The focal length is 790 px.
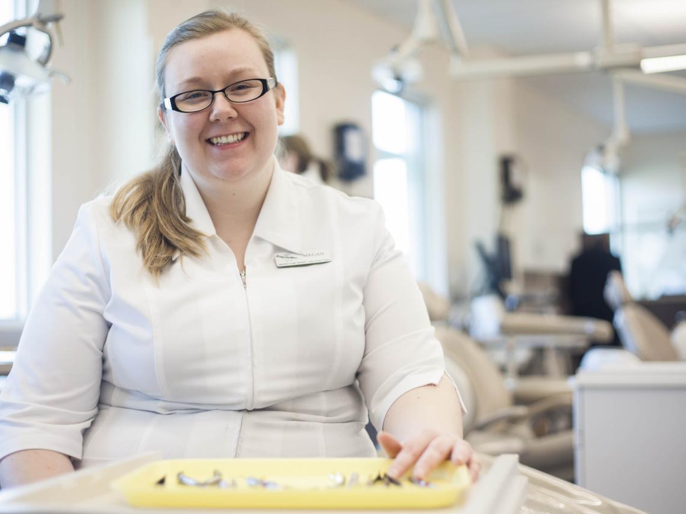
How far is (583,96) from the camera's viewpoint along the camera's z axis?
8.21 m

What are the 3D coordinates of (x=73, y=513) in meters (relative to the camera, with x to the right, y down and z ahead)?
(-0.18, 0.18, 0.54)

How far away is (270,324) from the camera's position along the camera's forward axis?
117 centimetres

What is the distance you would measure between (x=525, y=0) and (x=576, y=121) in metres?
3.56

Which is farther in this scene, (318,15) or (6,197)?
(318,15)

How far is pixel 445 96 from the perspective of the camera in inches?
258

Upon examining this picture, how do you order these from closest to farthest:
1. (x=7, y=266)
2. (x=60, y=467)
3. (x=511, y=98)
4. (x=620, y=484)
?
1. (x=60, y=467)
2. (x=620, y=484)
3. (x=7, y=266)
4. (x=511, y=98)

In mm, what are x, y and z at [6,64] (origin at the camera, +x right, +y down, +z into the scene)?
(-845, -485, 1972)

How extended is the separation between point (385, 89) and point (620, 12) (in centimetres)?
183

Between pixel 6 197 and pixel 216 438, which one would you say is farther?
pixel 6 197

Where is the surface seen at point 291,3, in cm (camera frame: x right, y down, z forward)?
(-31, -151, 470)

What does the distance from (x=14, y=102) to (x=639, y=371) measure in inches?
70.9

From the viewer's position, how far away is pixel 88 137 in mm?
3338

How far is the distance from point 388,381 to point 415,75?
226cm

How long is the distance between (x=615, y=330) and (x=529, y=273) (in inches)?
39.8

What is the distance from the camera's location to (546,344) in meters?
4.66

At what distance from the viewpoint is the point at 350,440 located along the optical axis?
124 cm

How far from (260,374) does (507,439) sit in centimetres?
185

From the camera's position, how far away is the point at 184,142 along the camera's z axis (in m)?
1.22

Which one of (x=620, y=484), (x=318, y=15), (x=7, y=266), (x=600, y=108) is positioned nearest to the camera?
(x=620, y=484)

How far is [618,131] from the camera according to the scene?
5.57 meters

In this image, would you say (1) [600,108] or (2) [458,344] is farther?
(1) [600,108]

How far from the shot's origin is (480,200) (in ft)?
22.0
